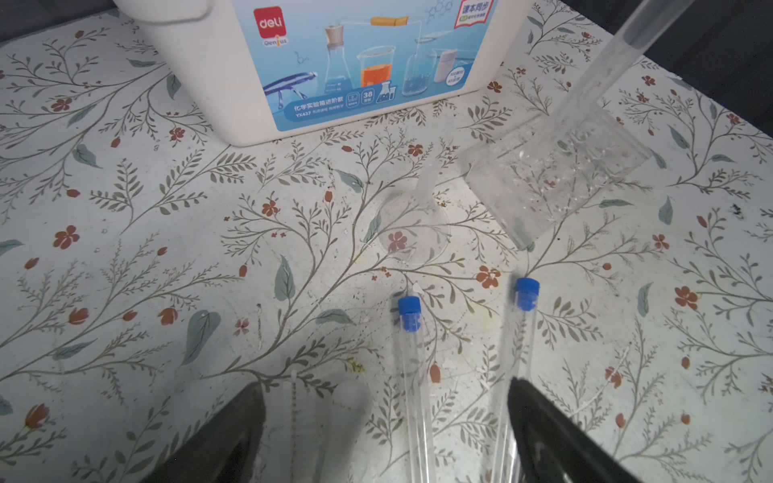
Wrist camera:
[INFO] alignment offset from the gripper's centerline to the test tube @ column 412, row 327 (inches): 0.7 to the right / 1.7 down
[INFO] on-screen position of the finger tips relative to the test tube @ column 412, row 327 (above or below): below
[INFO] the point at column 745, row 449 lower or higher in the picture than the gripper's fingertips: lower
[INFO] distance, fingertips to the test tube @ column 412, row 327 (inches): 3.5
